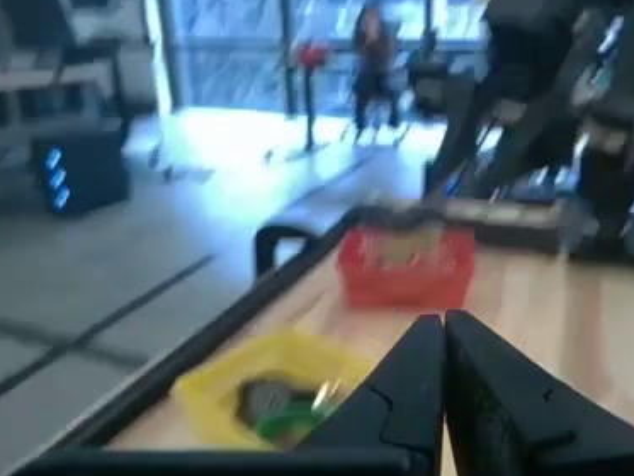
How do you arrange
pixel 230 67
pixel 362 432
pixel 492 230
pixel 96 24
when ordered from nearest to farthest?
pixel 362 432
pixel 492 230
pixel 96 24
pixel 230 67

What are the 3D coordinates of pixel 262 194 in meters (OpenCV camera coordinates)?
(-0.366, -0.304, 3.960)

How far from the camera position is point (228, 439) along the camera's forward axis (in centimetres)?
38.2

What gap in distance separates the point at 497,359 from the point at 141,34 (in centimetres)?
488.6

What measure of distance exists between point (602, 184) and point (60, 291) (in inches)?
102.18

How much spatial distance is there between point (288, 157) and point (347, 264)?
4347 mm

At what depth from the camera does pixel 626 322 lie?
54.8 centimetres

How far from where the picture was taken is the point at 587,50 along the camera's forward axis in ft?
1.244

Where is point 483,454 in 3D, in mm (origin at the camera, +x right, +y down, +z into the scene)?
(23, 30, 73)

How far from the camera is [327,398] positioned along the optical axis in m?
0.412

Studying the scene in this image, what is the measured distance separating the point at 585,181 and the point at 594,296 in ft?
0.556

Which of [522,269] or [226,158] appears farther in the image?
[226,158]

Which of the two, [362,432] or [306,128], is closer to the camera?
[362,432]

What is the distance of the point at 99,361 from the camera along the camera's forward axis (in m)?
2.161

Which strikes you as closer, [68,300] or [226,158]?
[68,300]

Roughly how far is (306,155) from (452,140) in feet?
15.165

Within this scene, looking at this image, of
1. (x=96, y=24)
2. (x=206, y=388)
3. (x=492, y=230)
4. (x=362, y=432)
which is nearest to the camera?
(x=362, y=432)

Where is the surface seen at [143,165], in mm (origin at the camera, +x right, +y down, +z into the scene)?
(-1382, -586, 4701)

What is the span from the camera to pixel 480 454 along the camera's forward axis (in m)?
0.075

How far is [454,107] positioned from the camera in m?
0.394

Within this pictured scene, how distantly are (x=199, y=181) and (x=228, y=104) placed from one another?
1.447 m

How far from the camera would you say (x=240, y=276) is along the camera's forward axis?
9.078 ft

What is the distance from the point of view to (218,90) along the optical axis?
18.031 ft
